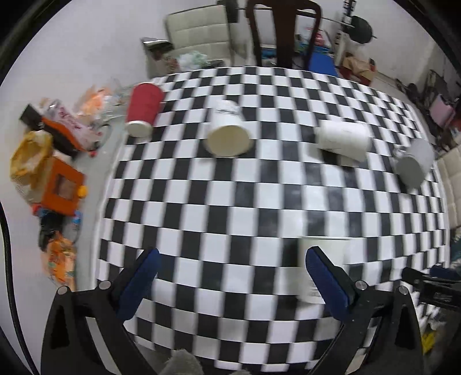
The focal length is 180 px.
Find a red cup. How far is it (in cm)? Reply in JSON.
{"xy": [146, 99], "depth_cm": 35.2}
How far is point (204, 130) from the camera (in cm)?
37.7
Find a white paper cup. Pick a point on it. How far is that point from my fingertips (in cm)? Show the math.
Where the fingertips would meet: pixel (231, 239), depth ≈ 13.1 cm
White paper cup: pixel (228, 137), depth ≈ 30.3 cm
Ahead = object depth - fingertip depth = 30.3 - 13.1 = 17.2 cm
Right of the fingertips ≈ -0.6 cm
Down from the fingertips ≈ -13.4 cm
Distance = √(ahead² + right² + down²) = √(17.2² + (-0.6)² + (-13.4)²) = 21.8 cm
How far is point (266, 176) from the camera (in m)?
0.327
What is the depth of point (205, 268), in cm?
28.1
